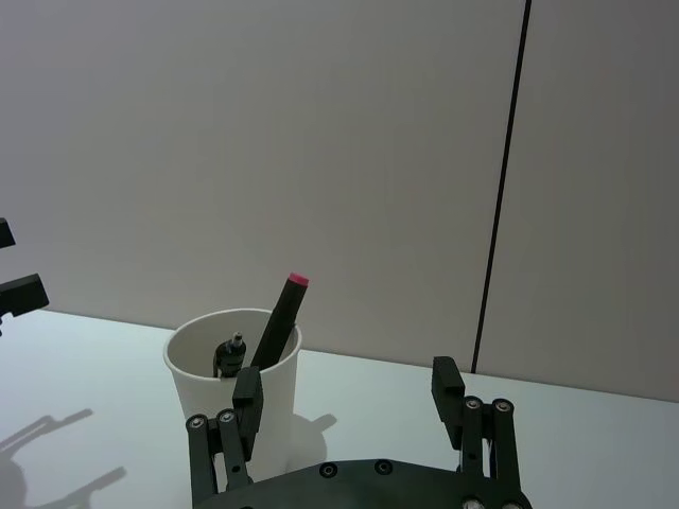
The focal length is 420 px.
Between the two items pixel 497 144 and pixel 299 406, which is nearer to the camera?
pixel 497 144

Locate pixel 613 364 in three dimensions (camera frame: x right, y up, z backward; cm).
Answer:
(27.0, -10.7, -40.4)

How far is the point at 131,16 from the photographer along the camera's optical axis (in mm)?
381

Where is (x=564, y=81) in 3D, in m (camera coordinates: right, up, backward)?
(0.178, 0.136, -0.324)

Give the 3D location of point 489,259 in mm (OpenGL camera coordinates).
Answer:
(145, -4, -397)

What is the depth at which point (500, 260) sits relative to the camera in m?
0.393

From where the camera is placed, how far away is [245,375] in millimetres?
154

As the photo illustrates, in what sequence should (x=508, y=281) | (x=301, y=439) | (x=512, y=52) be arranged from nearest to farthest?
(x=512, y=52), (x=301, y=439), (x=508, y=281)

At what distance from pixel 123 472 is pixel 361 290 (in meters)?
0.263

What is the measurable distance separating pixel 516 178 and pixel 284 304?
22.7cm

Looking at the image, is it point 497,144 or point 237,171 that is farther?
point 237,171

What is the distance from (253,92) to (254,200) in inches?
4.12

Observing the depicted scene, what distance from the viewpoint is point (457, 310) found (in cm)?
42.4

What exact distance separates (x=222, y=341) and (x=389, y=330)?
0.198 metres

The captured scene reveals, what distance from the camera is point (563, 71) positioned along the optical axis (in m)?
0.321

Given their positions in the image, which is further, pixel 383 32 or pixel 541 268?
pixel 541 268

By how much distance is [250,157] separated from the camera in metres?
0.410

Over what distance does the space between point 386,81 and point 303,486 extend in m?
0.332

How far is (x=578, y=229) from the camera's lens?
1.194ft

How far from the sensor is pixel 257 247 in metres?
0.449

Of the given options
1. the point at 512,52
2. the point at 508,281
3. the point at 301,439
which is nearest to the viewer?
the point at 512,52

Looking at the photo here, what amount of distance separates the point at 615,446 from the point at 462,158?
0.918 ft

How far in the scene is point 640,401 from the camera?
1.321 ft
